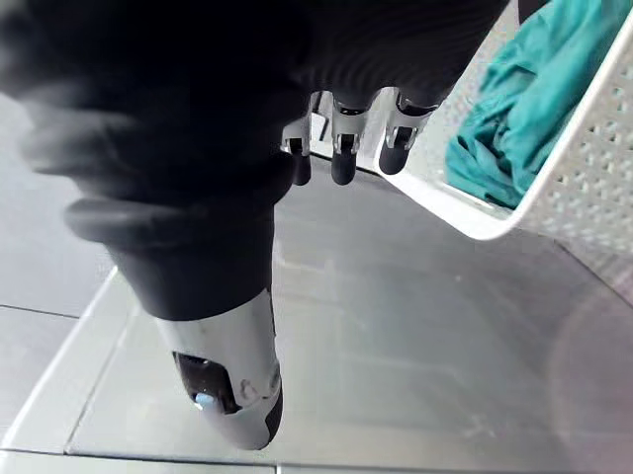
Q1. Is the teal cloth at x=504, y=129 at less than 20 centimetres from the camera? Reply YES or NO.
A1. NO

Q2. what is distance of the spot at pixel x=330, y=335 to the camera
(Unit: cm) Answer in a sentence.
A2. The distance between the lens and the spot at pixel x=330, y=335 is 27.6 centimetres.

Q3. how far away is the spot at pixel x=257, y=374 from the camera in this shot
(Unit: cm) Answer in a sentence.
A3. The camera is separated from the spot at pixel x=257, y=374 by 7.9 centimetres.

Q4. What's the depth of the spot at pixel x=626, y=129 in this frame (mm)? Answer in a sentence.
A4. In camera coordinates, the spot at pixel x=626, y=129 has a depth of 164 millimetres.

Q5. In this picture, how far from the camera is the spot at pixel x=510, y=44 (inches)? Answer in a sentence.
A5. The spot at pixel x=510, y=44 lies at roughly 11.3 inches from the camera.

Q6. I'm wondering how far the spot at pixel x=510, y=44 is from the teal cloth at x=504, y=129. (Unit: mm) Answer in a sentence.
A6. The actual distance between the teal cloth at x=504, y=129 and the spot at pixel x=510, y=44 is close to 99 millimetres.

